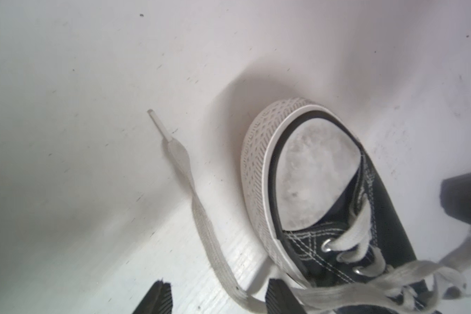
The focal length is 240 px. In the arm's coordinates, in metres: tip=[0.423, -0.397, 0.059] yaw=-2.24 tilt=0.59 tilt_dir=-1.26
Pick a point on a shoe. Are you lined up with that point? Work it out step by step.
Shoe: pixel (328, 228)
Going straight down, the gripper lands at: (193, 249)
Gap right in the image ≈ 0.063 m
Gap up in the image ≈ 0.015 m
Image right, in the arm's axes = (cos(yaw), sin(yaw)) = (cos(-2.24), sin(-2.24)) = (-0.620, -0.784)
Image up, in the arm's axes = (-sin(yaw), cos(yaw)) = (0.784, -0.620)
Move = gap right × image right + gap up × image up = 0.063 × (-0.620, -0.784) + 0.015 × (0.784, -0.620) = (-0.027, -0.059) m
Target = tip + move = (0.423, -0.397) + (-0.027, -0.059) = (0.396, -0.456) m
Distance to move = √((-0.027)² + (-0.059)²) = 0.065 m
Lined up (within 0.02 m)? 0.065 ≥ 0.02, so no
